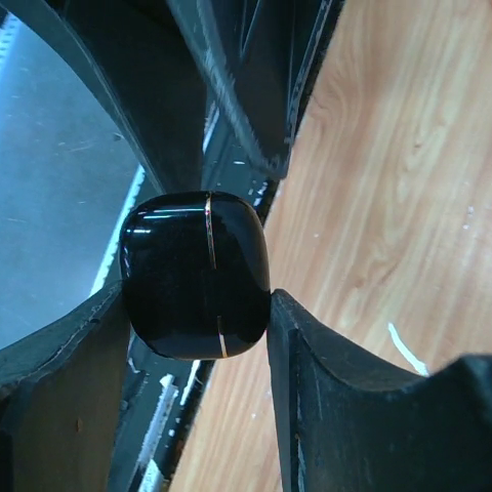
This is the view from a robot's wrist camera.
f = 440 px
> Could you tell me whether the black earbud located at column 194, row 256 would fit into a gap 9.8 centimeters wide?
yes
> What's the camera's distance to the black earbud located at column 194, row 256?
12.3 centimeters
